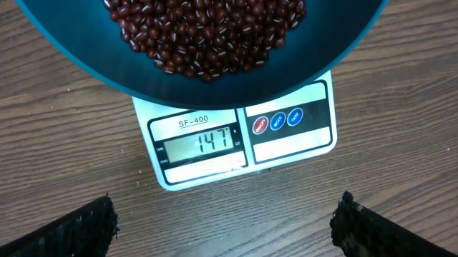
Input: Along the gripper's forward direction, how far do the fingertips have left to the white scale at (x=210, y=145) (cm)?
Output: It's 8.9cm.
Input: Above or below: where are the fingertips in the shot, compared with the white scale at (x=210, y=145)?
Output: In the shot, the fingertips are below the white scale at (x=210, y=145).
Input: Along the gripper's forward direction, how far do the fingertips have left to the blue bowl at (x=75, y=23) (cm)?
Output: It's 4.9cm.
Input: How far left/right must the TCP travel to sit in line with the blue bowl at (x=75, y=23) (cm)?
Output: Roughly 7.3cm left.
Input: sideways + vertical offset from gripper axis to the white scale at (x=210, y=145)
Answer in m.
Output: To line the gripper up with the white scale at (x=210, y=145) in its own frame, it should move 0.015m left and 0.021m down.
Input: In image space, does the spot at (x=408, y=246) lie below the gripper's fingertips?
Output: Yes.
